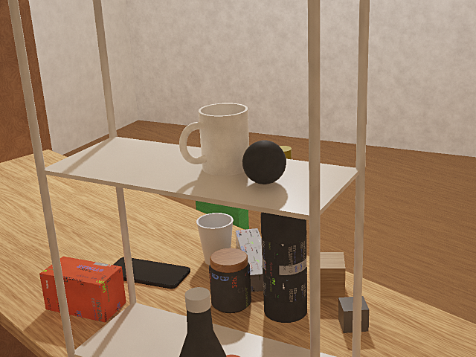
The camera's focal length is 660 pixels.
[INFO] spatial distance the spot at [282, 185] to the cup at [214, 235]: 0.46 metres
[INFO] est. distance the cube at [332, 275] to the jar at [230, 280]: 0.19 metres
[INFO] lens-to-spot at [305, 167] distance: 0.90 metres
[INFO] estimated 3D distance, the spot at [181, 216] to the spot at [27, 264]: 0.37 metres
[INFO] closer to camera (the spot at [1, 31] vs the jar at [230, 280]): the jar at [230, 280]
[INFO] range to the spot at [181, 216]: 1.55 metres
